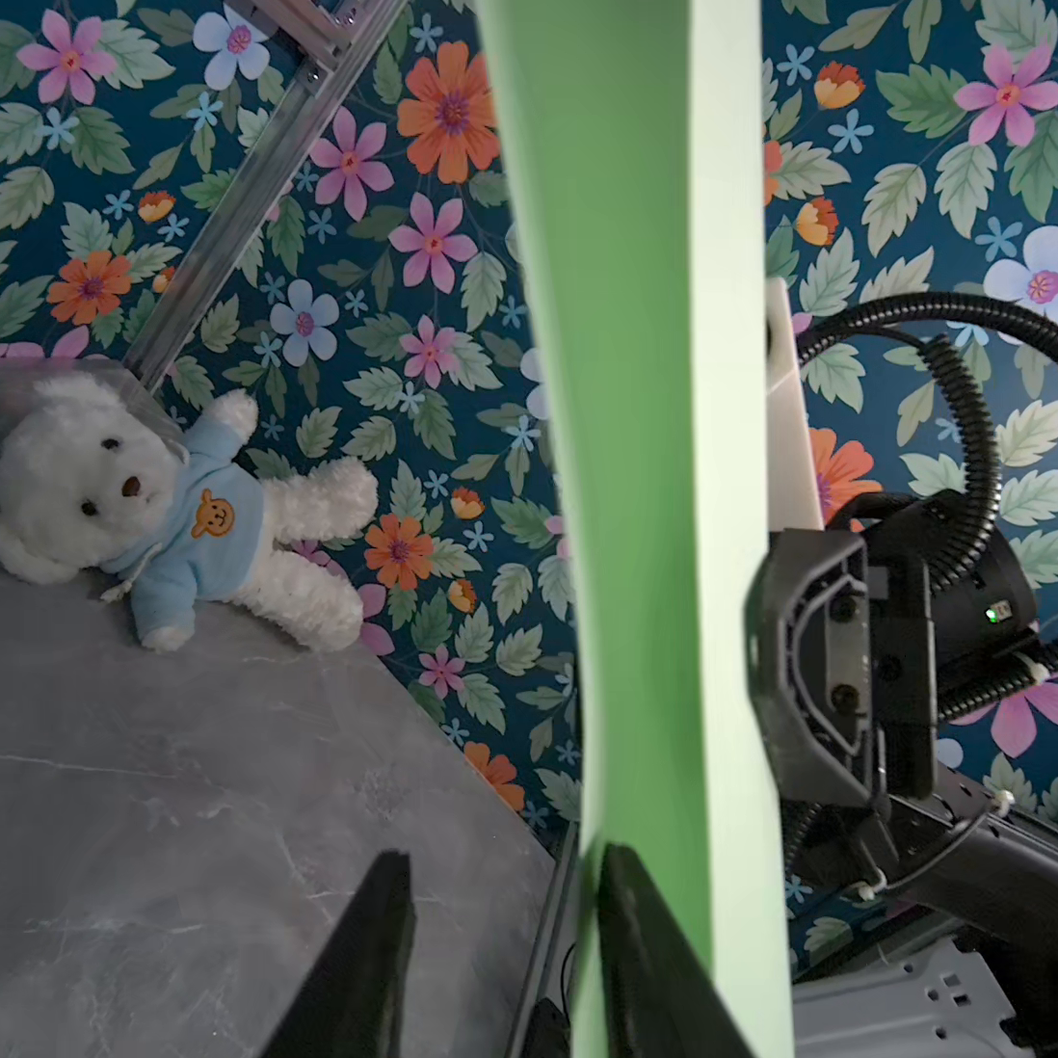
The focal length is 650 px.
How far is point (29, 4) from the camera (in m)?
0.439
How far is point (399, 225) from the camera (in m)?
0.687
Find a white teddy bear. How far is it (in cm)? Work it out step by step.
Pixel: (138, 506)
Opposite edges: (163, 651), (191, 428)
Size in pixels = √((191 − 163)² + (651 − 428)²) = 225 px
True size ≈ 18.3 cm
Distance = focal length × true size / size in pixels = 650 × 18.3 / 225 = 52.9 cm
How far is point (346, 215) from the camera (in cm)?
70.3
